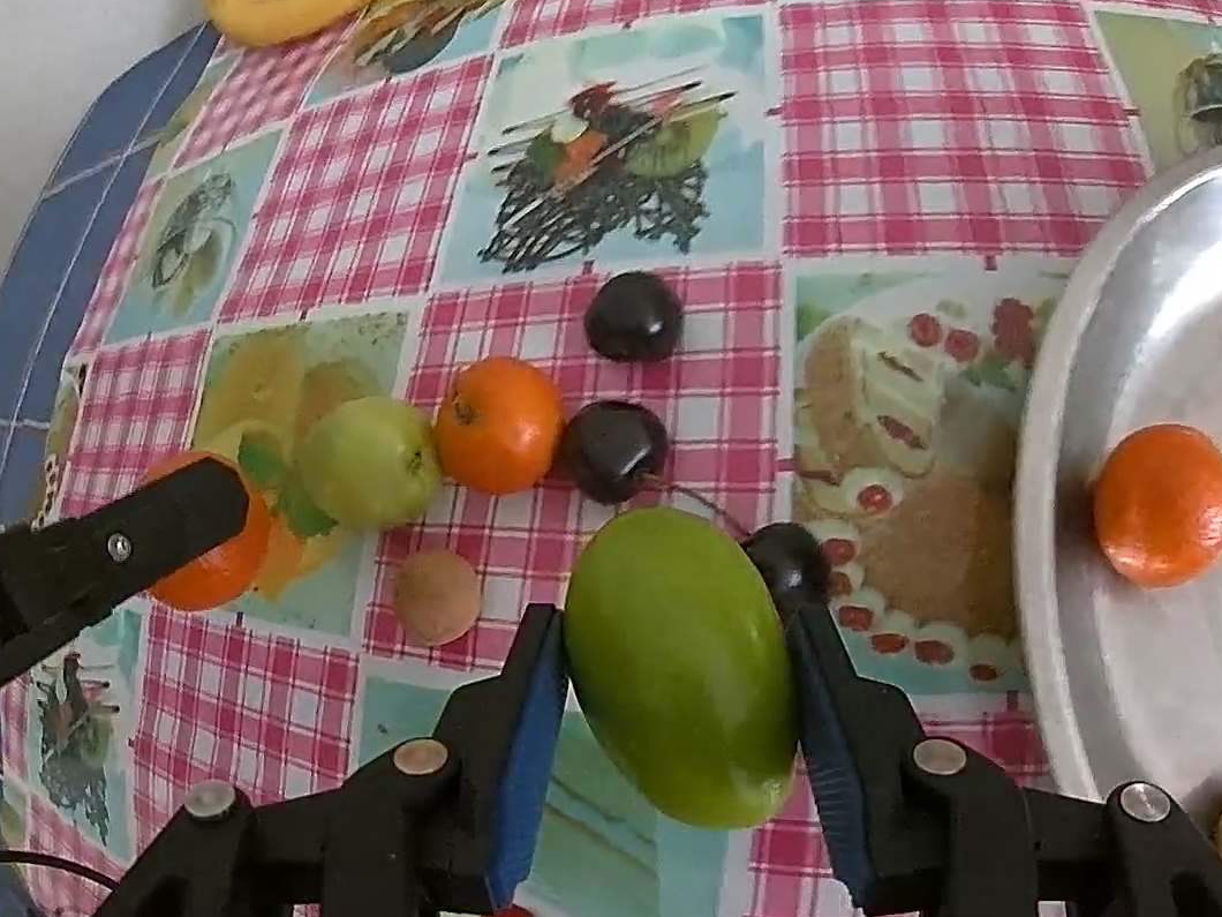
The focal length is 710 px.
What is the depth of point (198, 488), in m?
0.123
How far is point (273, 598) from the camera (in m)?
0.209
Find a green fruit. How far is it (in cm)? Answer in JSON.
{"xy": [683, 678], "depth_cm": 9.8}
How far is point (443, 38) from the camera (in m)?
0.283
